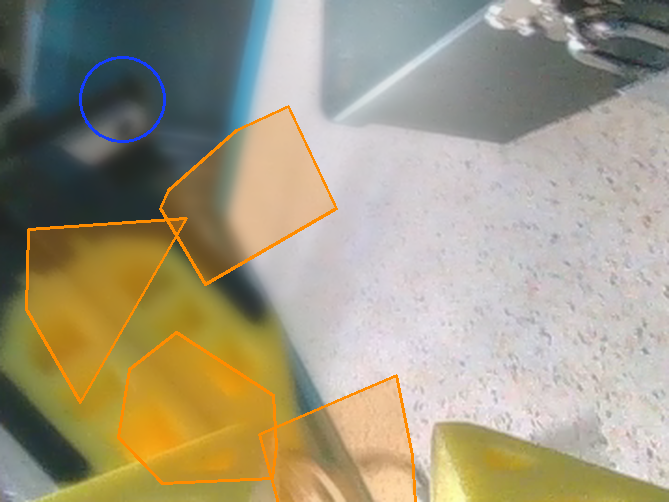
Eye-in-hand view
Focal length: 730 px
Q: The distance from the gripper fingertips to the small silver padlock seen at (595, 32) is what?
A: 15 centimeters
